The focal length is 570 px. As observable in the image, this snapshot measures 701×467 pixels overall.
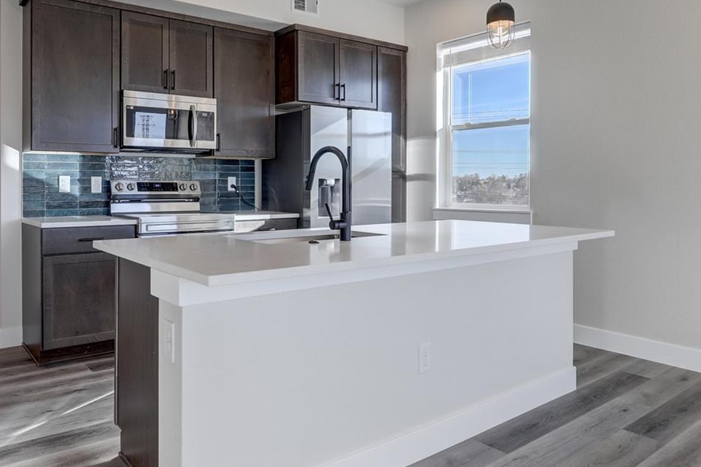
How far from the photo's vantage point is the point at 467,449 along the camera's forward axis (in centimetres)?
254

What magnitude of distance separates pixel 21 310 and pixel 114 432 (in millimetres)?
1730

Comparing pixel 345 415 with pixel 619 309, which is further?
pixel 619 309

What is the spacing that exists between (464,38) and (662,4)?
4.82 ft

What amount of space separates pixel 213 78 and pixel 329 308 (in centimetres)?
274

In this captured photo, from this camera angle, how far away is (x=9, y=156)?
3.49 meters

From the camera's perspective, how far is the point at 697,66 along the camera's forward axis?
12.2 ft

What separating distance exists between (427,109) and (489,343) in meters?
2.91

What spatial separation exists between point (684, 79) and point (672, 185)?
65 cm

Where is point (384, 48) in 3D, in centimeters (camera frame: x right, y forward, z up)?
(29, 512, 168)

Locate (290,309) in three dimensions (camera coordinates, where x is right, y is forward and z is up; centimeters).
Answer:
(-21, 191, -25)

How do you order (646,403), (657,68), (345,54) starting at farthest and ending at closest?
(345,54) → (657,68) → (646,403)

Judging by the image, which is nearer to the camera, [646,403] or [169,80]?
[646,403]

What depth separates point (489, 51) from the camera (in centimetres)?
474

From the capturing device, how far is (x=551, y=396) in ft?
10.4

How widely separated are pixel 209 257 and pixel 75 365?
7.12ft

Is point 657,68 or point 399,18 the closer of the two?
point 657,68

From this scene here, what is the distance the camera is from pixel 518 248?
2.47 metres

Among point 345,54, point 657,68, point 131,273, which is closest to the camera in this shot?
point 131,273

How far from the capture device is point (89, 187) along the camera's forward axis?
3969mm

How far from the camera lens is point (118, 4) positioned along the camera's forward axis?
356 centimetres

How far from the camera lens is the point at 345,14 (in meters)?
4.83

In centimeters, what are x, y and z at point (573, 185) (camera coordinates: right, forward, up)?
(154, 430, 36)
